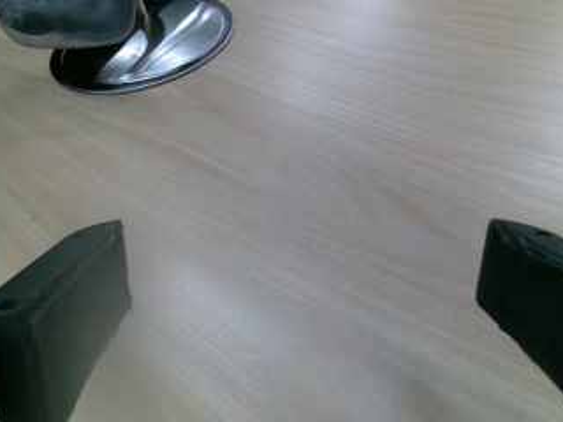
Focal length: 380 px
Q: Which is further into the scene, the point at 412,197 or the point at 55,111? Use a full sentence.
A: Depth comparison of the point at 412,197 and the point at 55,111: the farther is the point at 55,111.
Q: what is distance of the point at 453,257 to the camera
Roughly is fine. Use a full sentence.
A: The point at 453,257 lies at roughly 16 cm from the camera.
Q: whats closer to the camera the point at 50,324 or the point at 212,240
Use a full sentence.
A: Between the point at 50,324 and the point at 212,240, the one more in the foreground is the point at 50,324.
Q: Farther one, the point at 451,236 or the point at 213,356? Use a full sentence.
A: For the point at 451,236 versus the point at 213,356, the deeper object is the point at 451,236.
Q: Next, the distance between the point at 55,111 and the point at 451,236. Roughly is fine. Use a full sentence.
A: The Euclidean distance from the point at 55,111 to the point at 451,236 measures 25 cm.
